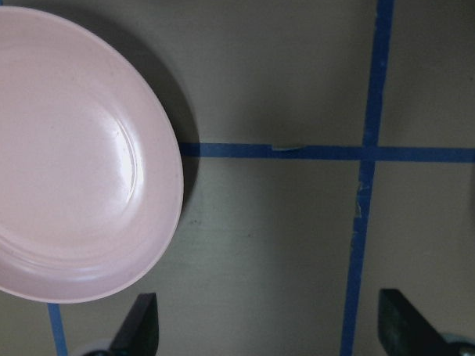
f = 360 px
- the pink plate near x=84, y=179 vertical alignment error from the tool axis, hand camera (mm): up by 39
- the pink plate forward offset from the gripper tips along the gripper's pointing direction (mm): 103
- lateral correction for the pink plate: left
